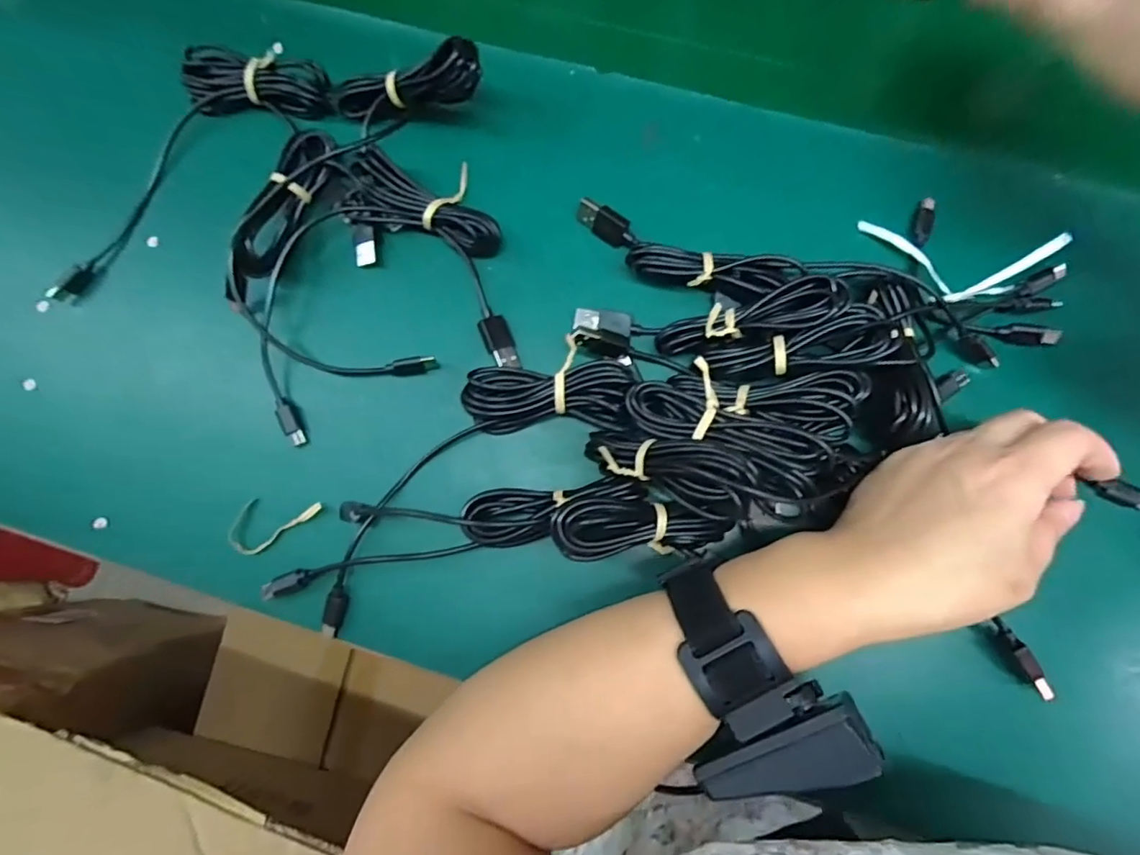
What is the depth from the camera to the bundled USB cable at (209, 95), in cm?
33.0
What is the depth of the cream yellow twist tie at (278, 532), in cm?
29.8
